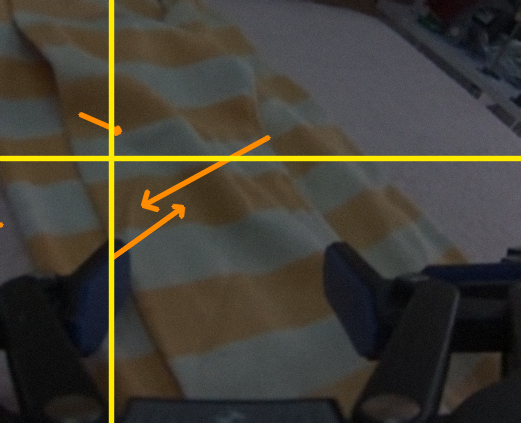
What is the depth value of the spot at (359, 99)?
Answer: The camera is 40.2 centimeters from the spot at (359, 99).
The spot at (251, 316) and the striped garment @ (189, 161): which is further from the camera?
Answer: The striped garment @ (189, 161) is the farther one.
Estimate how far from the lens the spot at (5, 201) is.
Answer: About 17.9 centimeters.
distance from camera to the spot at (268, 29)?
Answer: 42.2 centimeters.
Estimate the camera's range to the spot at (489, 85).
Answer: Roughly 65.0 centimeters from the viewpoint.
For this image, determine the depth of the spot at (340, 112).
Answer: That's 36.3 centimeters.
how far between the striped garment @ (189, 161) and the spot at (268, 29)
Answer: About 23.7 centimeters apart.
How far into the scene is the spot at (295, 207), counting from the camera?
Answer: Estimated at 24.3 centimeters.
